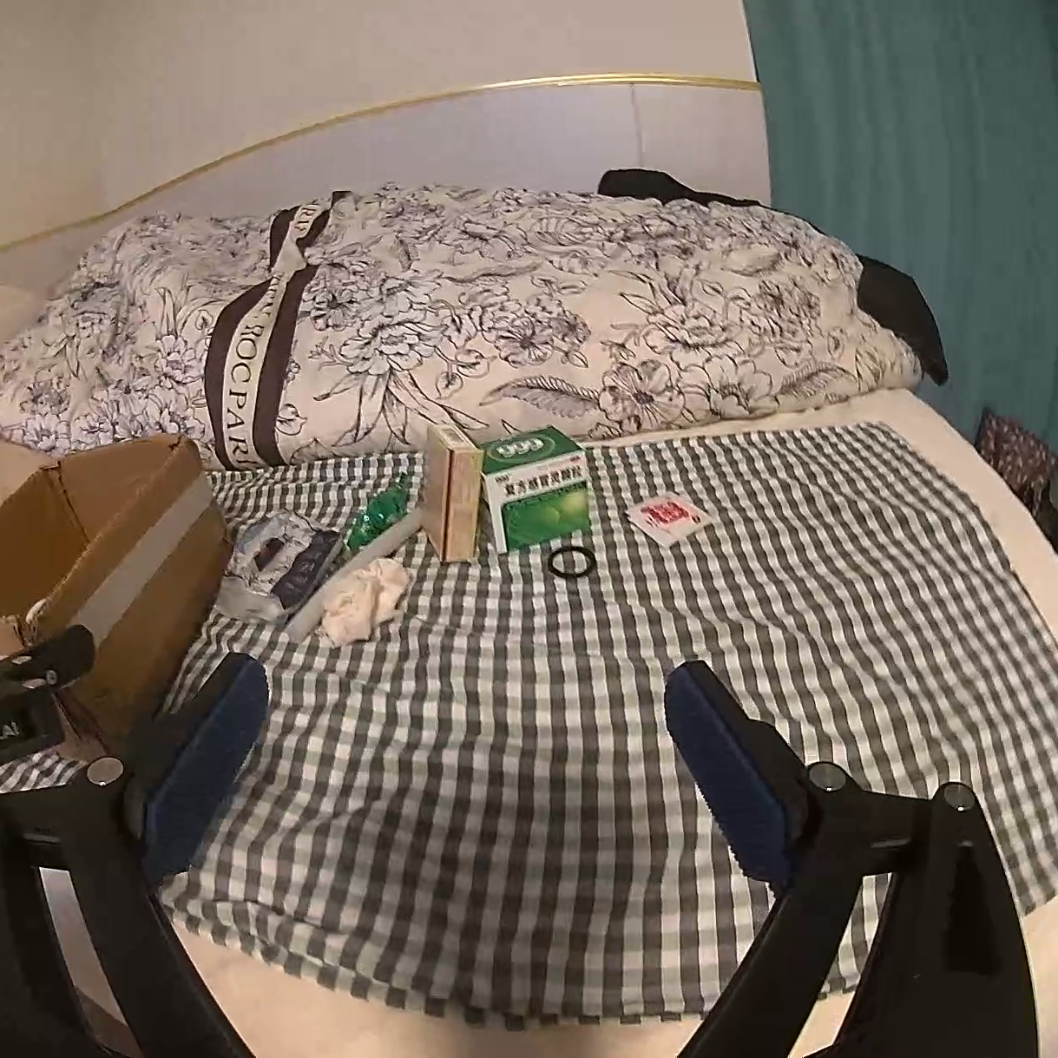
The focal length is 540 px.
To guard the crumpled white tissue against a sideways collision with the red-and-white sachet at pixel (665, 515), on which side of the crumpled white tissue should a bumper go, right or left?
Right.
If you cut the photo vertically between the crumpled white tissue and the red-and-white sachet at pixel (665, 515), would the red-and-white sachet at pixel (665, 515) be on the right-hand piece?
Yes.
